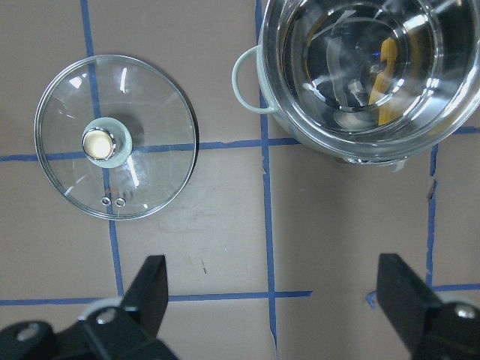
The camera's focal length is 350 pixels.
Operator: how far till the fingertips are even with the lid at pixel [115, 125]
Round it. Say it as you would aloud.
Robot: Thirty-two centimetres.
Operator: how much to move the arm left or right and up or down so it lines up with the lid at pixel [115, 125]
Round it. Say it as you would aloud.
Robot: Nineteen centimetres to the left and four centimetres up.
